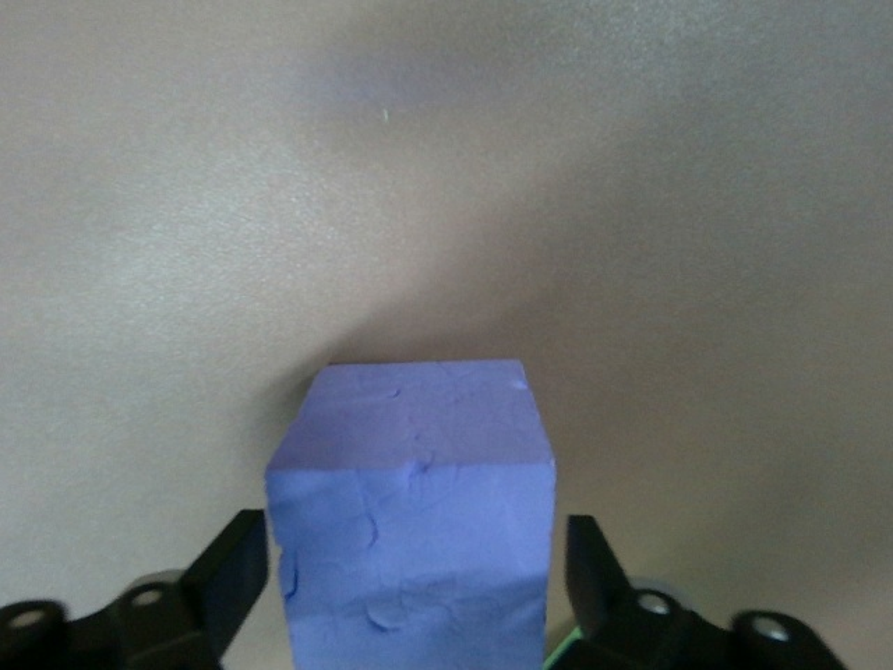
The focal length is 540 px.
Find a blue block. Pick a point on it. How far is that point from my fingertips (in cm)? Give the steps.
Where the fingertips would meet: pixel (416, 545), depth ≈ 16.4 cm
Blue block: pixel (410, 475), depth ≈ 11.0 cm
Ahead = object depth − fingertip depth = 11.0 − 16.4 = -5.4 cm
Right of the fingertips ≈ 0.2 cm
Down from the fingertips ≈ -3.5 cm
Total distance = √(ahead² + right² + down²) = √((-5.4)² + 0.2² + (-3.5)²) = 6.4 cm
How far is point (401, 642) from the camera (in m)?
0.123
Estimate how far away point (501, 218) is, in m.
0.152
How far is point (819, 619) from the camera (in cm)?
20.5
